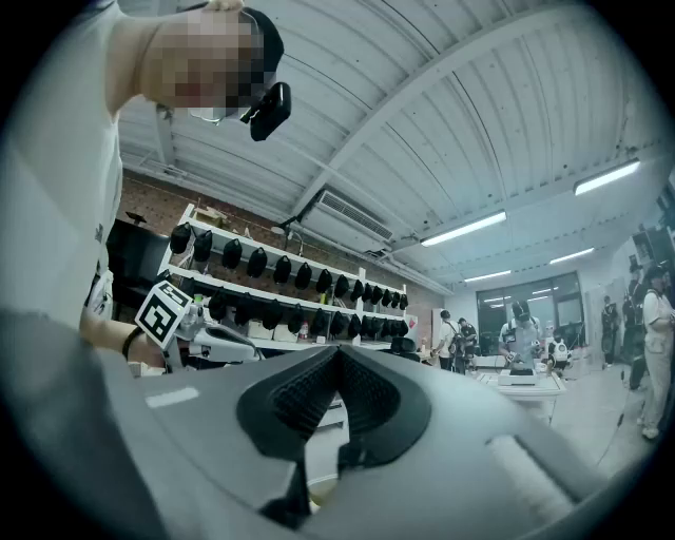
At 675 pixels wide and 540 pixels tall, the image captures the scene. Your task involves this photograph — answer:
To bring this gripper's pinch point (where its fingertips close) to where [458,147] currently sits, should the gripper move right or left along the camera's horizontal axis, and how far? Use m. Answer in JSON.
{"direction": "right", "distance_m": 1.170}

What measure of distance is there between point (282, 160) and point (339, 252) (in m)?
1.657

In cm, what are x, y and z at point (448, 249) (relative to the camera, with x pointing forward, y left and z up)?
(293.2, -228.2, 37.1)

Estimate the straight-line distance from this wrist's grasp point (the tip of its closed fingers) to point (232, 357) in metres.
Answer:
0.215

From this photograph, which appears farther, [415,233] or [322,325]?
[415,233]

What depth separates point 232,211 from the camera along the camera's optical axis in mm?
1833

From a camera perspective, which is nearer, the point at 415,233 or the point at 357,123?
the point at 357,123

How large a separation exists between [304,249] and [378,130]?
179.9 cm

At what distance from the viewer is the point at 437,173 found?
4.843ft

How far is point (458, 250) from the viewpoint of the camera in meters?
2.894

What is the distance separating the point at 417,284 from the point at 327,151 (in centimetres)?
393.7

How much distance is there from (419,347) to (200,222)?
4247 millimetres

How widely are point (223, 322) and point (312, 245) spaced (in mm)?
1685

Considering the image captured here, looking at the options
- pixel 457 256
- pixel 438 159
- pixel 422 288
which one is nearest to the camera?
pixel 438 159

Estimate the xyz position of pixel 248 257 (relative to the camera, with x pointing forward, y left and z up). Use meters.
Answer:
(1.595, 1.003, 0.101)

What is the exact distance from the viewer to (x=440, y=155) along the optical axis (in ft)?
4.152

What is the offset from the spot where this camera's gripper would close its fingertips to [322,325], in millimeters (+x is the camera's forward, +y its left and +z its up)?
(1365, 163, -511)

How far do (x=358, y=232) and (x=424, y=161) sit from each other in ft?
4.123

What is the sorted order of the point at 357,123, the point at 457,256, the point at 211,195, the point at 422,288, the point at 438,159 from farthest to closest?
the point at 422,288
the point at 457,256
the point at 211,195
the point at 438,159
the point at 357,123

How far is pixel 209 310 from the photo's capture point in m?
0.991

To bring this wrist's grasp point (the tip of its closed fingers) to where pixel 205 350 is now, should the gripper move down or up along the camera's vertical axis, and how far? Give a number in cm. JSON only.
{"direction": "down", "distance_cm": 7.8}

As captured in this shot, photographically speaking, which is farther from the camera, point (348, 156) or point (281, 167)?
point (281, 167)

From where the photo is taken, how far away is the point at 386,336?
2299 mm

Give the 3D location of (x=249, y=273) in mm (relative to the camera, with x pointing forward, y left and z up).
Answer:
(1253, 777, -57)

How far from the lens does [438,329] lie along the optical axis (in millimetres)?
3984

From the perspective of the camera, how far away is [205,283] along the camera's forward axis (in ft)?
3.483

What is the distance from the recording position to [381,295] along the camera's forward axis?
204.7 cm
